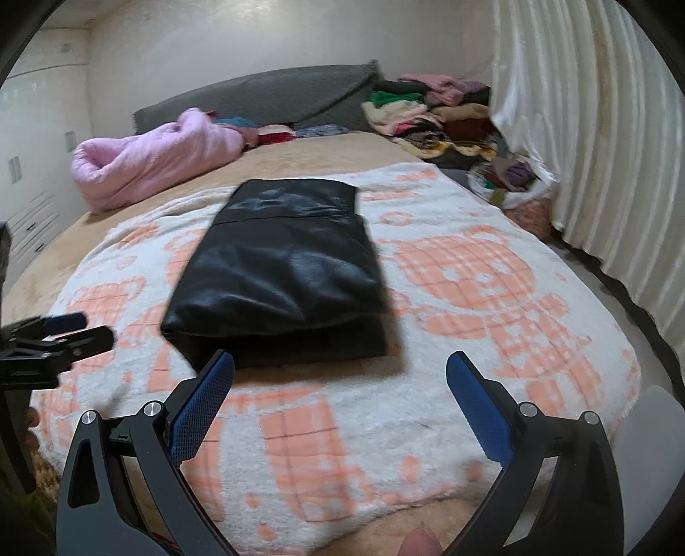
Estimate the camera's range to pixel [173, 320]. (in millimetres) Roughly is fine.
176 mm

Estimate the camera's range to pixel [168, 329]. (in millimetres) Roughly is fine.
176 mm

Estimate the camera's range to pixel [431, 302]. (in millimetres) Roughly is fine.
289 mm

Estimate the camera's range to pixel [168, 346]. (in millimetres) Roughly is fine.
244 mm

